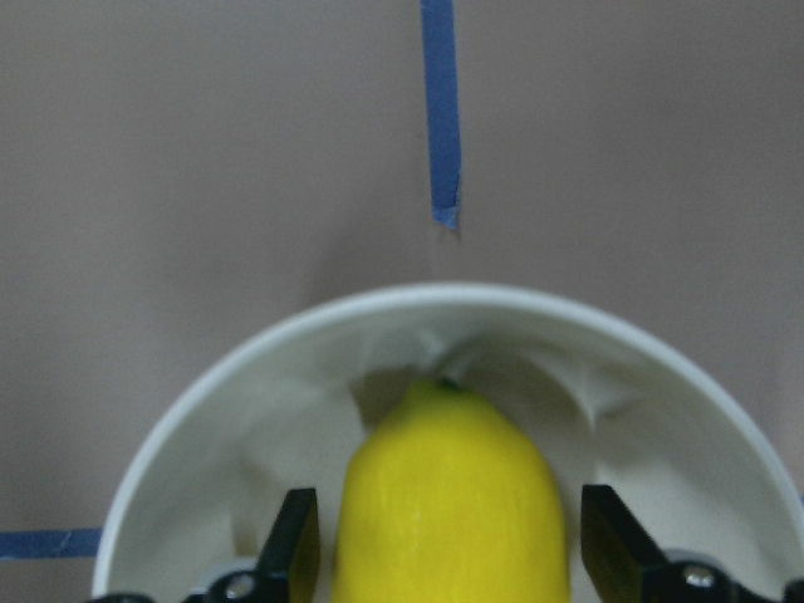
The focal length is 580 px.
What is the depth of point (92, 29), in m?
0.186
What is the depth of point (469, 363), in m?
0.179
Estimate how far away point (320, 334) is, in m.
0.154
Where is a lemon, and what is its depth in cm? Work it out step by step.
Pixel: (446, 491)
Endpoints: (343, 494), (559, 494)
Apparent size = 559 − 343 = 216 px
True size ≈ 5.4 cm
Depth = focal length × true size / apparent size = 580 × 5.4 / 216 = 14.5 cm
